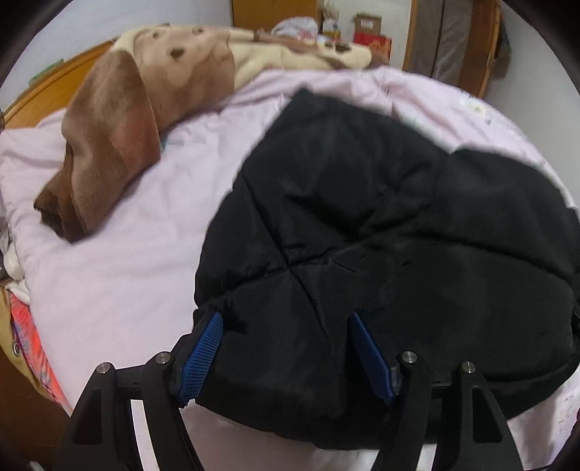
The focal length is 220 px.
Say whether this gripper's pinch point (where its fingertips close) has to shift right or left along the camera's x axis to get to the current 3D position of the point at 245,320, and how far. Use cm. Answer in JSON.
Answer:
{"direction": "left", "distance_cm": 2.3}

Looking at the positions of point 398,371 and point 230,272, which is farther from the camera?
point 230,272

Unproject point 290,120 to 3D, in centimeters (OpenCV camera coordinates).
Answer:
(0.2, -10.1, 14.9)

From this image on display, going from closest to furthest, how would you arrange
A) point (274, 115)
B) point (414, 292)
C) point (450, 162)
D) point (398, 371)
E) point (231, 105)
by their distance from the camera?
point (398, 371) < point (414, 292) < point (450, 162) < point (274, 115) < point (231, 105)

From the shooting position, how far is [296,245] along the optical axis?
127mm

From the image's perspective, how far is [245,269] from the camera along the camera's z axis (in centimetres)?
12.4

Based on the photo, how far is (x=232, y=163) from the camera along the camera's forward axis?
0.32m

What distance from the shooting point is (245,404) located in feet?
0.31

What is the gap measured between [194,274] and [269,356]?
14.3 centimetres

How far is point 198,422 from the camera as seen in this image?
12.9 centimetres

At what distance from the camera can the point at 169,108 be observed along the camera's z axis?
333 mm

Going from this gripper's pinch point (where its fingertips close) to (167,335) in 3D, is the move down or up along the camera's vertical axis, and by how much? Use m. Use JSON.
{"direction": "down", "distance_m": 0.040}

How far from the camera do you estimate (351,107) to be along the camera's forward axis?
14.3 cm

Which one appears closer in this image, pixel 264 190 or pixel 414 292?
pixel 414 292

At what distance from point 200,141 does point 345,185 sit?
35.3 centimetres

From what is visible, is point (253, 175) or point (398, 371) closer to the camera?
point (398, 371)

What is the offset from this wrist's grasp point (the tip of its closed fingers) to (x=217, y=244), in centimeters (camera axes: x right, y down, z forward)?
(-4.3, -4.0, 0.3)

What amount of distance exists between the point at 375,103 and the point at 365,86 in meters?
0.07

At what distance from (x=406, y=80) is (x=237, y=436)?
1.11 meters

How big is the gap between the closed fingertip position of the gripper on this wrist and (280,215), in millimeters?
57

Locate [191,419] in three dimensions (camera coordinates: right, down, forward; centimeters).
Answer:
(-7.7, 13.3, 12.9)

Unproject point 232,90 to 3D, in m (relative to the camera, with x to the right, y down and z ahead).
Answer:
(-0.132, -0.388, 0.416)

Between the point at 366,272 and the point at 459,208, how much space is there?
8.6 centimetres

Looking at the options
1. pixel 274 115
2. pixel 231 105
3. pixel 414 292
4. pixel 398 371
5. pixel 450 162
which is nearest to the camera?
pixel 398 371

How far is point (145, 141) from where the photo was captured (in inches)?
10.81

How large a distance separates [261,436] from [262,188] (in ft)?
0.59

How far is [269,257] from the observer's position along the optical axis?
0.13 metres
